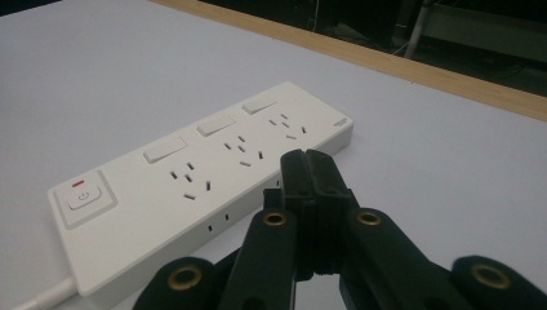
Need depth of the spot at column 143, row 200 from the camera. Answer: 17.7 cm
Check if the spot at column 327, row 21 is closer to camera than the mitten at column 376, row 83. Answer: I can't tell, because I don't see any mitten.
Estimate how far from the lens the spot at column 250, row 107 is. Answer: 24.4 cm
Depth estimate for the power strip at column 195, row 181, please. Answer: 18.9 cm
